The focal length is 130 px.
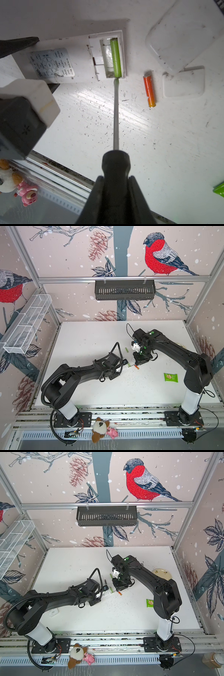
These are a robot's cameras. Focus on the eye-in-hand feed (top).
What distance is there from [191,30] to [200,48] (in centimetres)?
1.9

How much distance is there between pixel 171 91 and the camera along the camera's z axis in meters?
0.16

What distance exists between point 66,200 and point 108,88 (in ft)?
1.08

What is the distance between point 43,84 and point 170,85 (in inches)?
5.65

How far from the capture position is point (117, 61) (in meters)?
0.15

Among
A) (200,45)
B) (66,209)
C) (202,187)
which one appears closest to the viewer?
(200,45)

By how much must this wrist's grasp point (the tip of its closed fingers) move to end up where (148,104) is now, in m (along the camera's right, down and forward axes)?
(0.052, -0.060, 0.089)

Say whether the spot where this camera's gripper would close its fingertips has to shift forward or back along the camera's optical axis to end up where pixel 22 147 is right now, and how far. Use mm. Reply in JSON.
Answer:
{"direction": "back", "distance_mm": 17}

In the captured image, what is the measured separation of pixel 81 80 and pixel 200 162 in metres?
0.22

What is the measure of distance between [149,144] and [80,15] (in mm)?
202

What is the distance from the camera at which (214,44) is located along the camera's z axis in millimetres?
136

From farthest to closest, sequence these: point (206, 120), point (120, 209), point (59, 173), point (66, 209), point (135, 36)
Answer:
point (66, 209), point (59, 173), point (206, 120), point (135, 36), point (120, 209)

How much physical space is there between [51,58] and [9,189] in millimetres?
349

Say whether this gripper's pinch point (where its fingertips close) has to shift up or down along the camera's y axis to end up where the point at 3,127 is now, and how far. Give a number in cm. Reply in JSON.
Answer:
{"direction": "up", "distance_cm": 4.1}

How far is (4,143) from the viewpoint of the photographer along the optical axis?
7.2 cm

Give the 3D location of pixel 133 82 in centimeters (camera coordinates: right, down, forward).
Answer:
(3.1, -3.9, 17.6)

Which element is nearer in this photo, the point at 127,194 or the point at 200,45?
the point at 127,194

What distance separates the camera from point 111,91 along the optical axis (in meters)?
0.19

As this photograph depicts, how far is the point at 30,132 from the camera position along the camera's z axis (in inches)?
3.25

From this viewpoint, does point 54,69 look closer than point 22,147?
No

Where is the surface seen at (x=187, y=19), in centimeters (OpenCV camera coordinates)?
(7.5, -8.6, 12.0)

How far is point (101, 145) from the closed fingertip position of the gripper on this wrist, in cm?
14.9

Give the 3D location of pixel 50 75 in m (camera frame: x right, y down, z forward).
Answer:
(-0.087, -0.048, 0.181)

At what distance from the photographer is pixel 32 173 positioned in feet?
1.12

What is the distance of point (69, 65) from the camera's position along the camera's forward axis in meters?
0.17

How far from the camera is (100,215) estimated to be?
58 mm
